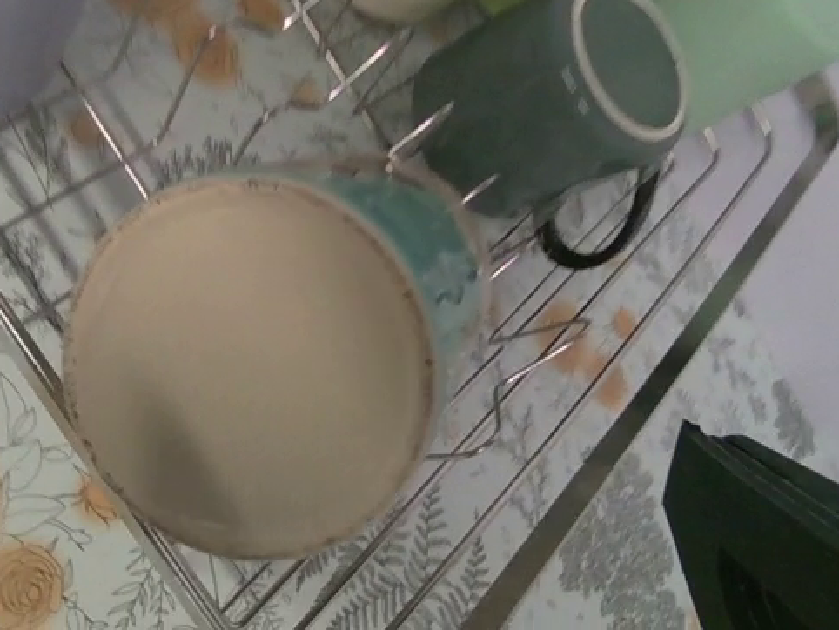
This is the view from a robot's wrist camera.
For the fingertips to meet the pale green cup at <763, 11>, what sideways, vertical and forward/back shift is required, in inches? Looks like 7.0 inches to the right, 0.6 inches up and 10.2 inches forward.
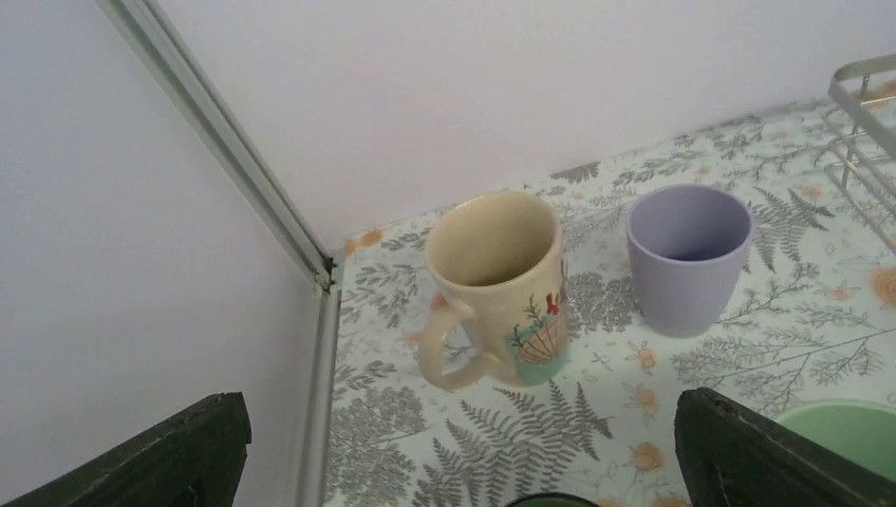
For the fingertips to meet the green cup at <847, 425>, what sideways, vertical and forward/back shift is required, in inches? Looks like 6.5 inches to the right, 3.0 inches down and 2.9 inches forward.
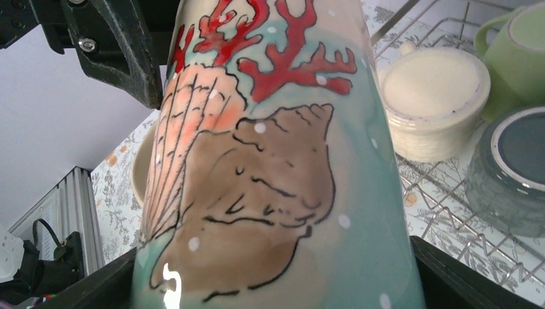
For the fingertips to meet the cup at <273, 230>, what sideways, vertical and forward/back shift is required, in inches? Looks like 0.1 inches to the left, 1.2 inches up and 0.9 inches back.
